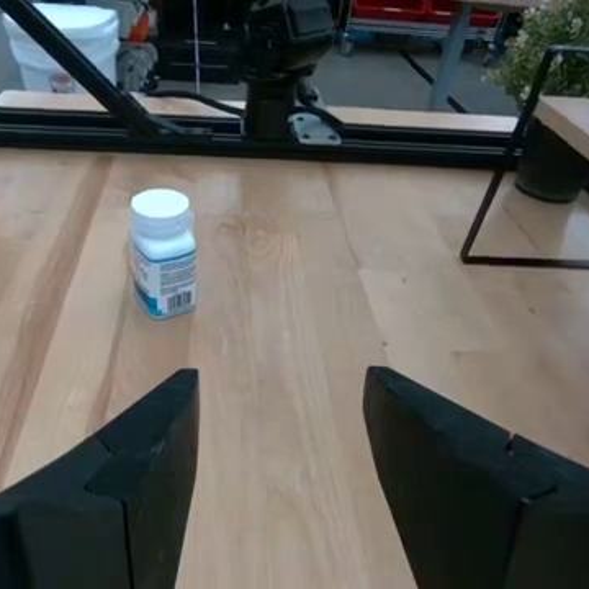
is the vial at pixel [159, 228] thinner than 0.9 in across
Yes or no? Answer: no
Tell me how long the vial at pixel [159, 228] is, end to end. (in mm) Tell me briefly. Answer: The estimated length of the vial at pixel [159, 228] is 93 mm.
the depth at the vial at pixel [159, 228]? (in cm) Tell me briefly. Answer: The camera sees the vial at pixel [159, 228] at a depth of 35.7 cm.
